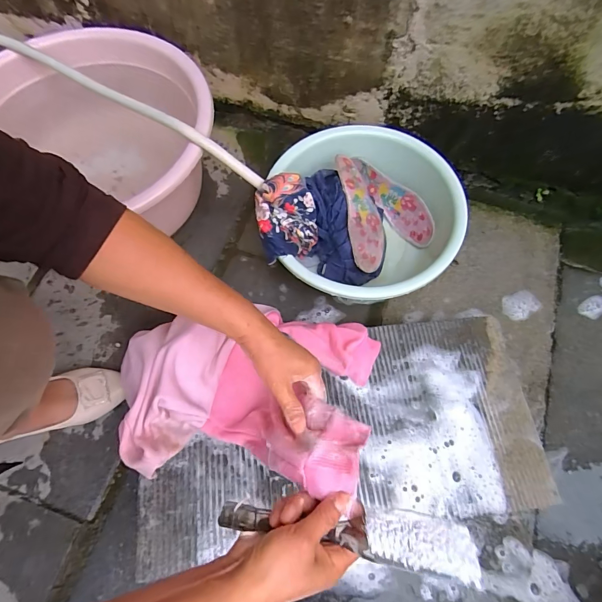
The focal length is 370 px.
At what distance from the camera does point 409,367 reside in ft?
1.972

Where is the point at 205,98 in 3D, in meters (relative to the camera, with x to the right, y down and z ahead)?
(-0.180, -0.384, 0.691)

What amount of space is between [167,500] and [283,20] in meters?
0.806

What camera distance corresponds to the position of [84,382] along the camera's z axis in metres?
0.599

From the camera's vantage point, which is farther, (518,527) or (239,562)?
(518,527)

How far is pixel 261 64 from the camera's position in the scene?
74.4 cm

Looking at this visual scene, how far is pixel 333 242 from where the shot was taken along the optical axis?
668 millimetres

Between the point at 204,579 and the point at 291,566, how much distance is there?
7.4 cm

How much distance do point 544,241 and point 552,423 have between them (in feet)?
1.217

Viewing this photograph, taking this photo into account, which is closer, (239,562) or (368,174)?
(239,562)

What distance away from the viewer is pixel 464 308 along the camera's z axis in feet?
2.318

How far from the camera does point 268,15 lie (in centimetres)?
66.1

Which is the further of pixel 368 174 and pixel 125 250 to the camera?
pixel 368 174

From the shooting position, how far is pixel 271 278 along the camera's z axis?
0.730 meters

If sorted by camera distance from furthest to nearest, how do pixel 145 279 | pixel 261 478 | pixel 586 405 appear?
pixel 586 405
pixel 261 478
pixel 145 279

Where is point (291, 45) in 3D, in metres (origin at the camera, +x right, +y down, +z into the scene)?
(-0.018, -0.485, 0.694)

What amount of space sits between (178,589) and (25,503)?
0.444m

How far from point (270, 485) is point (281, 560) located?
0.220 meters

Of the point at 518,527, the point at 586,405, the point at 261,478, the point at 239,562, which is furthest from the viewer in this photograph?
the point at 586,405

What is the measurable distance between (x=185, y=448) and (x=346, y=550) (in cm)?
28.1

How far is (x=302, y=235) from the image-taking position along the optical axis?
63.9cm

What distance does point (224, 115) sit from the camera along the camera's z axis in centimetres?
89.5

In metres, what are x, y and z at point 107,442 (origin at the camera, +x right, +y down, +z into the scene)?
(-0.321, 0.235, 0.606)
